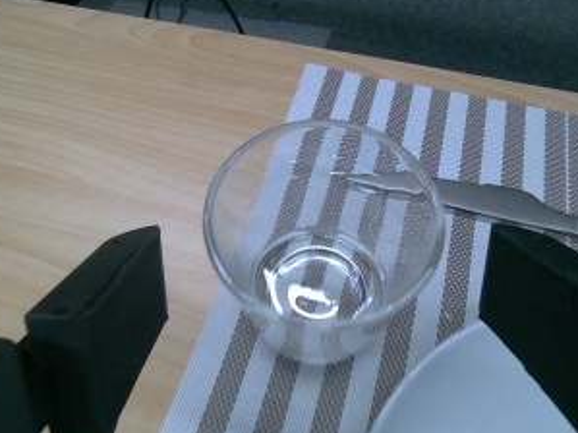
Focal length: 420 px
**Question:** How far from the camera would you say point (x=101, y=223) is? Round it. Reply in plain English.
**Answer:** About 0.23 m.

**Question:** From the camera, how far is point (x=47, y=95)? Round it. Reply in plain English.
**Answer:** That's 0.28 m.

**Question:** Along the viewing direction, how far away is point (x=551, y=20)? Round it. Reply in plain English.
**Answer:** Close to 1.27 m.

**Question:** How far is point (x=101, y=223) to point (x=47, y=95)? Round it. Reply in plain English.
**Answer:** 0.11 m or so.

